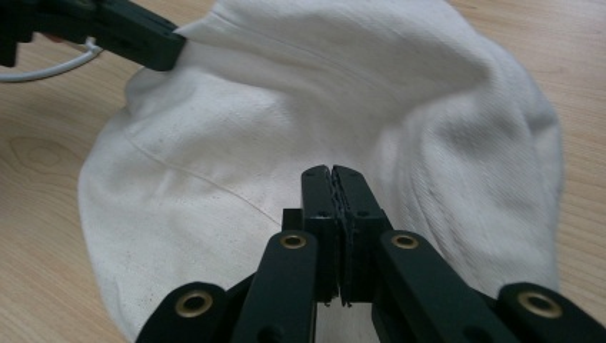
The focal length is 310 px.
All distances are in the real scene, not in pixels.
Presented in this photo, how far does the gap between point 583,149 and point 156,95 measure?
266 millimetres

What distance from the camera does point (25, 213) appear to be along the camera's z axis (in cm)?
17.9

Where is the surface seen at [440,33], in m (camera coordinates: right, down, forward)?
(0.050, -0.050, 0.111)

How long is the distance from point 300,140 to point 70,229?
13.8 cm

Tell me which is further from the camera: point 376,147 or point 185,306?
point 376,147

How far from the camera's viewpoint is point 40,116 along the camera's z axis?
0.22 meters

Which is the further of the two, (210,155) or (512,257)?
(210,155)

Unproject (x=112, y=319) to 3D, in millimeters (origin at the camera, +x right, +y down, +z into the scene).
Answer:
(-87, 68, 141)

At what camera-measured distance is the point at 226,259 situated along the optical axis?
145 millimetres

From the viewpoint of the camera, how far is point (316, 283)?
0.06 meters

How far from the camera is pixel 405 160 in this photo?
0.420 ft

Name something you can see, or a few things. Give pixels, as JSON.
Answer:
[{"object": "cloth", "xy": [322, 92]}]

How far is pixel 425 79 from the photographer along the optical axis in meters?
0.12

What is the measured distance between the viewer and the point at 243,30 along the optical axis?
153mm

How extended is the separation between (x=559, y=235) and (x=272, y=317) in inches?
7.19

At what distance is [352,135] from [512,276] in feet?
0.31

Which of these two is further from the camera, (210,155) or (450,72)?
(210,155)

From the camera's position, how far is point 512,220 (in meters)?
0.10
